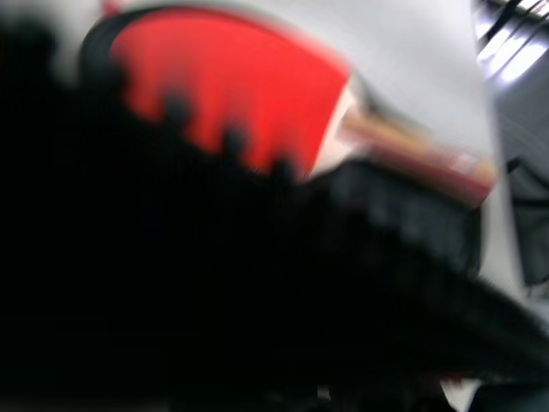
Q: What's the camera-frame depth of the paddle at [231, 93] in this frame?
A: 20.5 cm.
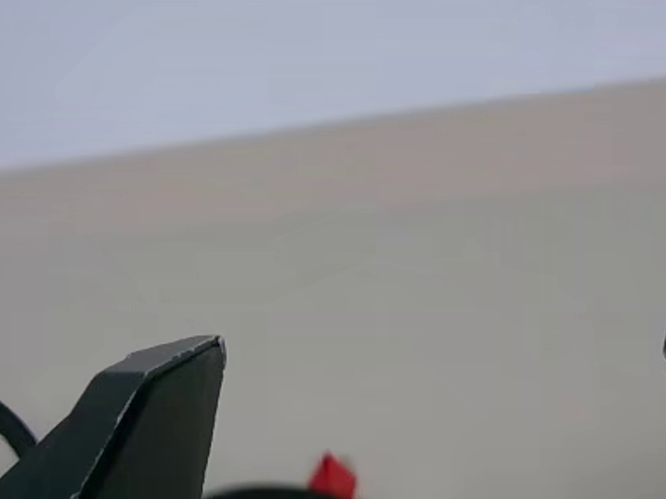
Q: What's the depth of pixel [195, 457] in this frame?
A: 9.0 cm.
